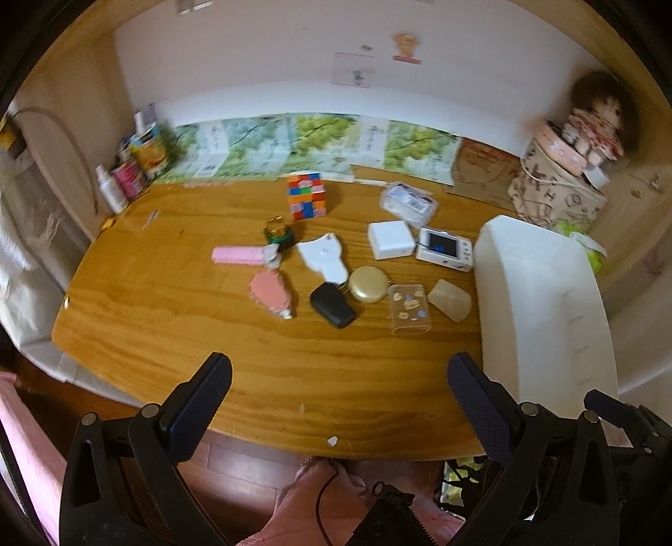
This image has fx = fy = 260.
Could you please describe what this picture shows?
A wooden desk holds a number of small objects, with a white bin on the right, a doll and bottles near the back corners, and dark gripper parts in the foreground.
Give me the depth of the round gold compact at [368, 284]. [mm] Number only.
332
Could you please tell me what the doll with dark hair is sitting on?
It is sitting on a round, patterned container with a pink top.
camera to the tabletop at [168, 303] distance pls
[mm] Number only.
323
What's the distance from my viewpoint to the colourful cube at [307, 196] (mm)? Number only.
372
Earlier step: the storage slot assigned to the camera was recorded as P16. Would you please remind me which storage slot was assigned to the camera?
The camera was assigned to storage slot P16.
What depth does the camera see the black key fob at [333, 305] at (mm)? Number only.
308
